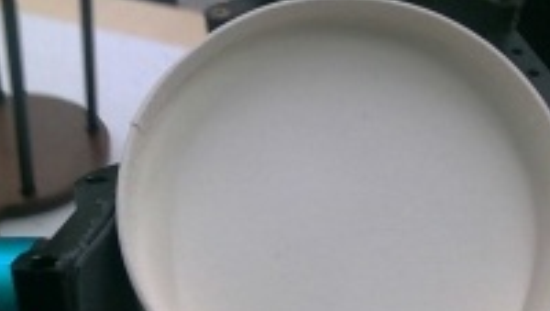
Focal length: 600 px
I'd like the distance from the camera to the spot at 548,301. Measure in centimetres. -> 7.5 cm
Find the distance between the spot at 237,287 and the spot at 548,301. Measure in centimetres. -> 4.0 cm
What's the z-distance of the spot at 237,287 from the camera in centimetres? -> 7.9 cm
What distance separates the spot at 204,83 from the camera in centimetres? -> 8.7 cm
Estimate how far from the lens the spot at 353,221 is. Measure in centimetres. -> 8.3 cm
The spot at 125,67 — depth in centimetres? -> 45.1 cm
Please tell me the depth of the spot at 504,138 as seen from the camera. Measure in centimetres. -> 8.6 cm
